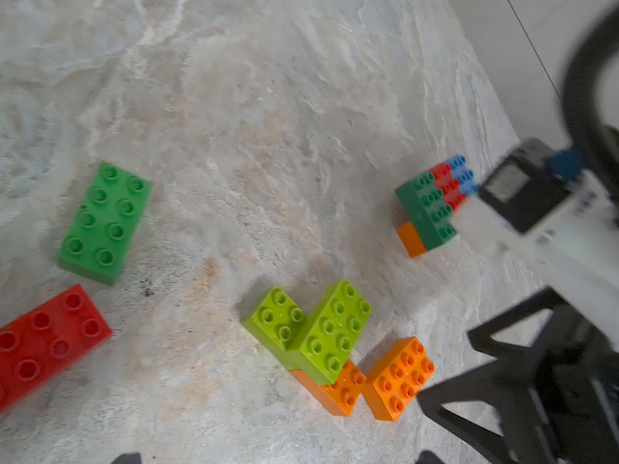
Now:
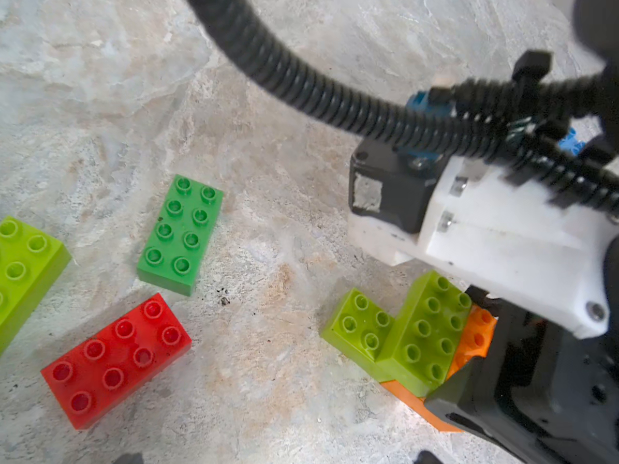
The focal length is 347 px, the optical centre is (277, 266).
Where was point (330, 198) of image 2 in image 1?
[257, 197]
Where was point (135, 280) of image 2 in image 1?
[53, 267]
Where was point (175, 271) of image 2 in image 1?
[97, 262]
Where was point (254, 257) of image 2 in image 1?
[180, 250]
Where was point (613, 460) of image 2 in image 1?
moved
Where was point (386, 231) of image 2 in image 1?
moved
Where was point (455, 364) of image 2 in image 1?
[349, 360]
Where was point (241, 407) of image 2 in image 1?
[160, 394]
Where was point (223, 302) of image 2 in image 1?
[147, 293]
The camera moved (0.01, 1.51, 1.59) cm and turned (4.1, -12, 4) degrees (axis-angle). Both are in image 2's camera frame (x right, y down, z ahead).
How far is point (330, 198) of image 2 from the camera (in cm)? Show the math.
Same point in image 1: (257, 197)
Lens distortion: small
Without the rotation = (257, 197) rotated by (-4.1, 12, -4) degrees = (326, 221)
Shift in y = 221 − 198 = 23 px
Pixels from centre = 221 − 266 = -45 px
Depth = (focal length × move down − pixels from centre × move ahead) / shift = (347 × 1.51 − (-45) × 1.59) / 23 = (523.97 − (-71.55)) / 23 = 595.52 / 23 = 25.9 cm
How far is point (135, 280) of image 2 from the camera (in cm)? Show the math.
Same point in image 1: (53, 267)
Lens distortion: small
Without the rotation = (53, 267) rotated by (-4.1, 12, -4) degrees = (146, 302)
Shift in y = 302 − 280 = 22 px
Pixels from centre = 302 − 266 = 36 px
Depth = (focal length × move down − pixels from centre × move ahead) / shift = (347 × 1.51 − 36 × 1.59) / 22 = (523.97 − 57.24) / 22 = 466.73 / 22 = 21.2 cm
